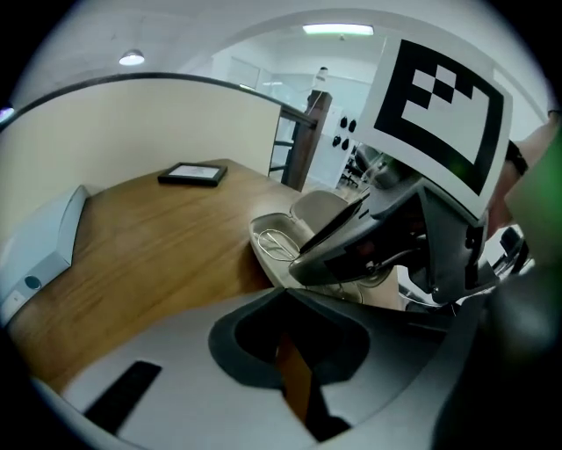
Q1. Distance of the spot at pixel (282, 139) from the lens? A rough figure will do.
A1. Approximately 833mm

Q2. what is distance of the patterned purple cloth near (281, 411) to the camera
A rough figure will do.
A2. Patterned purple cloth not found

Q3. how far away is the case near (274, 242) from the spot at pixel (190, 276)
A rough figure will do.
A3. Approximately 117mm

